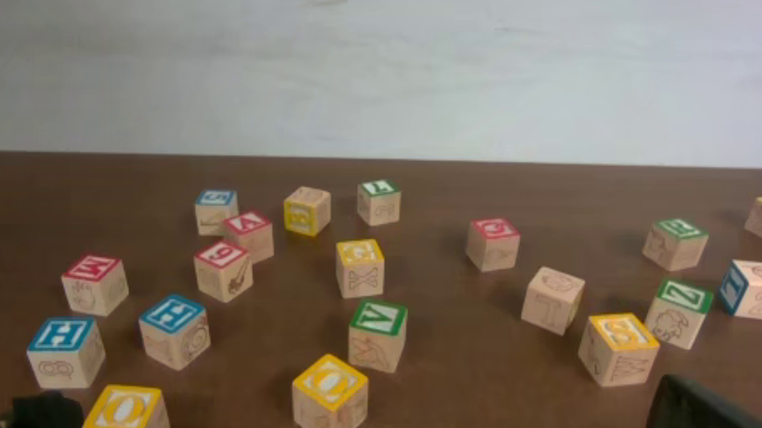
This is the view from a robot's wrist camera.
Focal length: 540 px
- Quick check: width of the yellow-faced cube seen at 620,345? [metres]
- 0.045 metres
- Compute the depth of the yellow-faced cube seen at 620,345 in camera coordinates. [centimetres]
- 32.1 centimetres
